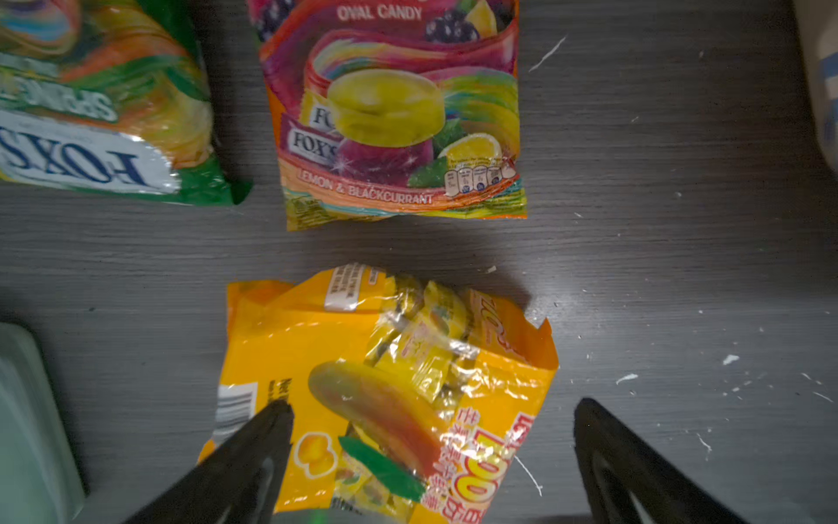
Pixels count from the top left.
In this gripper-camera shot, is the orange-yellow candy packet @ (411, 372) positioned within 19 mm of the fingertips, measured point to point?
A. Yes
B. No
B. No
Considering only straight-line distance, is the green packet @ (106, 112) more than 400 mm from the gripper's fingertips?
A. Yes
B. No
B. No
